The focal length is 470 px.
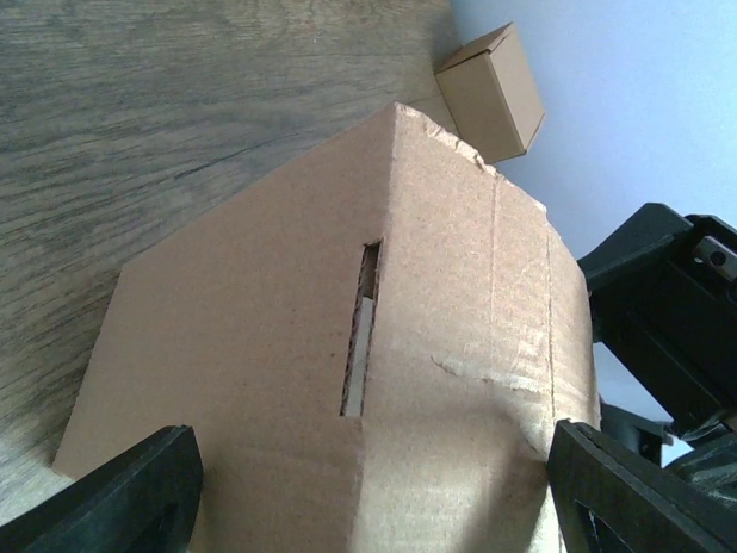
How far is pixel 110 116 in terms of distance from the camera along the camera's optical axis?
225mm

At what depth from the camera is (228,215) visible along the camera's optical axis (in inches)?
5.34

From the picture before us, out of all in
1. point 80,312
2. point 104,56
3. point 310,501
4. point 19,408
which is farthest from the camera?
point 104,56

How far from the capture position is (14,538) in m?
0.054

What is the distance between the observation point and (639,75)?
51.4 centimetres

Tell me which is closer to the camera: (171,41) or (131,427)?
(131,427)

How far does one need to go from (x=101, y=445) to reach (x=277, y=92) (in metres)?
0.240

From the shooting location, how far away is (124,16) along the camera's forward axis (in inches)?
9.30

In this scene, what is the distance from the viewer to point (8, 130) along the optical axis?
0.632 feet

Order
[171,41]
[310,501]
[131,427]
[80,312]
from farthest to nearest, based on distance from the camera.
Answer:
1. [171,41]
2. [80,312]
3. [131,427]
4. [310,501]

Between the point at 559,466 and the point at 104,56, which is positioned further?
the point at 104,56

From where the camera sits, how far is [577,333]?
5.11 inches

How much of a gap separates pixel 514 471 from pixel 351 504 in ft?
0.131

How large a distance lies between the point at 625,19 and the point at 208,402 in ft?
1.926

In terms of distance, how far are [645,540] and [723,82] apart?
58.1 cm

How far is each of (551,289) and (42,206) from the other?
0.672ft

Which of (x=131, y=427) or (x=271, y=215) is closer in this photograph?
(x=271, y=215)

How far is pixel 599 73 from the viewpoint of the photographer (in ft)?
1.749

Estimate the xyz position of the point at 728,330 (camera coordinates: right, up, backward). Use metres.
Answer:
(0.138, -0.021, -0.176)

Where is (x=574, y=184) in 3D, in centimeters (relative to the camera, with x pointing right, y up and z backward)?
(26.7, 12.0, -60.4)

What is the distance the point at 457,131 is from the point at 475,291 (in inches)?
17.67

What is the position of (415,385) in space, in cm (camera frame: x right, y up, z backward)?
(0.8, -1.8, -7.9)

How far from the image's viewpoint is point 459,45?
0.538 metres
